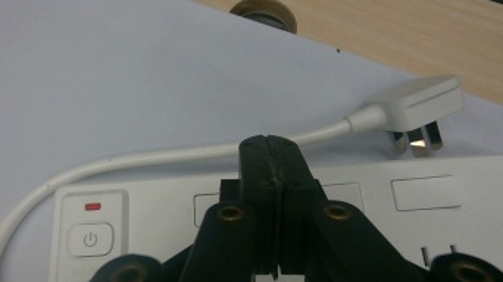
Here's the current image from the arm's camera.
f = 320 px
Query: Find the true width of the power button.
Result: 0.5 inches.
Query: Estimate the true distance between the white power strip at [443, 204] and the plug at [403, 110].
Result: 1.7 inches.
Query: I need the length of the power button.
Result: 0.7 inches.
Query: Estimate the camera's range to the white power strip.
Result: 5.4 inches.
